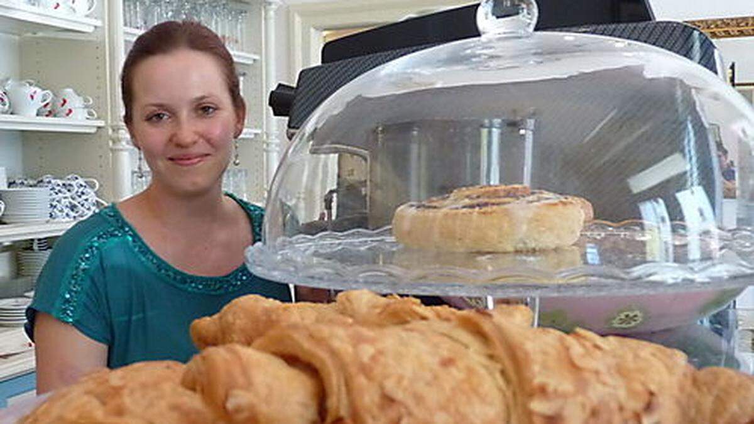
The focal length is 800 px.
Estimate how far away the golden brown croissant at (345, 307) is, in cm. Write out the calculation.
Opposite edges: (190, 337), (461, 299)
Actual size ≈ 15.0 cm
Apparent size = √((461 − 190)² + (337 − 299)²) = 274 px
Distance from the camera = focal length × actual size / apparent size = 800 × 15.0 / 274 = 43.8 cm
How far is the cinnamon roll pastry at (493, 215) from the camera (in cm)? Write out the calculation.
Opposite edges: (392, 218), (592, 218)
Actual size ≈ 15.5 cm
Apparent size = 592 − 392 = 200 px
Distance from the camera = focal length × actual size / apparent size = 800 × 15.5 / 200 = 62.0 cm
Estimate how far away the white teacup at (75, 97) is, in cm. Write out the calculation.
Opposite edges: (54, 99), (92, 99)
Actual size ≈ 11.9 cm
Apparent size = 92 − 54 = 38 px
Distance from the camera = focal length × actual size / apparent size = 800 × 11.9 / 38 = 250.5 cm
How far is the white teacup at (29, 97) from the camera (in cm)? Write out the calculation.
Opposite edges: (6, 95), (52, 95)
Actual size ≈ 13.5 cm
Apparent size = 52 − 6 = 46 px
Distance from the camera = focal length × actual size / apparent size = 800 × 13.5 / 46 = 234.8 cm
